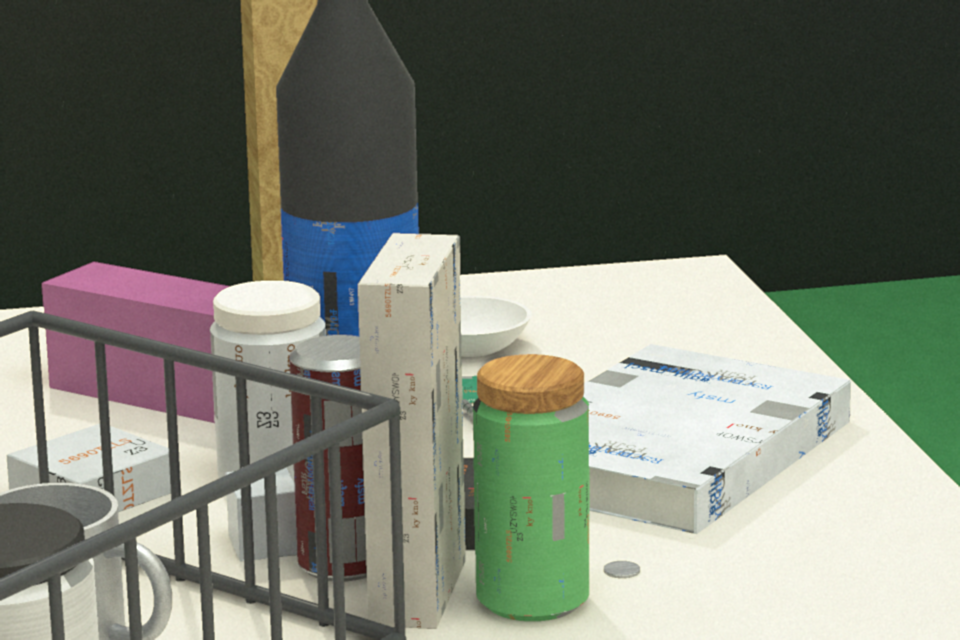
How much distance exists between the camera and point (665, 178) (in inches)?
172.69

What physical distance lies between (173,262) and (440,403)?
2833 millimetres

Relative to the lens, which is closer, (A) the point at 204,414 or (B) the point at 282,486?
(B) the point at 282,486

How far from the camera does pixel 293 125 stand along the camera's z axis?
166.4 centimetres

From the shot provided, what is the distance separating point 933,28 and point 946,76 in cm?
8.7

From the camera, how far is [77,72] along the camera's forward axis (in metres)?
4.110

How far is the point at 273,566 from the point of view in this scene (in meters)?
1.336

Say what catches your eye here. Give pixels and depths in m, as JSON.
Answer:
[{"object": "book", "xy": [700, 432], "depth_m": 1.662}, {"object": "coin", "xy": [621, 569], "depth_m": 1.532}]

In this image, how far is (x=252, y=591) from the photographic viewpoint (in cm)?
149.4

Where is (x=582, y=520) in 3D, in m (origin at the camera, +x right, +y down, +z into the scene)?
(0.056, 0.110, 1.462)

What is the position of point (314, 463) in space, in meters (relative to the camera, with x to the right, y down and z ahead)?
(-0.089, 0.078, 1.439)

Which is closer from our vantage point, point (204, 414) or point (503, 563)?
point (503, 563)

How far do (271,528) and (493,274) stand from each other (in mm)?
772

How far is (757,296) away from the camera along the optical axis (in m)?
2.017

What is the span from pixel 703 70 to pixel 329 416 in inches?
115.15

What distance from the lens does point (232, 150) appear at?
4.204 metres

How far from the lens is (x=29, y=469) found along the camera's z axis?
1.636m

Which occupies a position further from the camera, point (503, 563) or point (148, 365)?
point (148, 365)
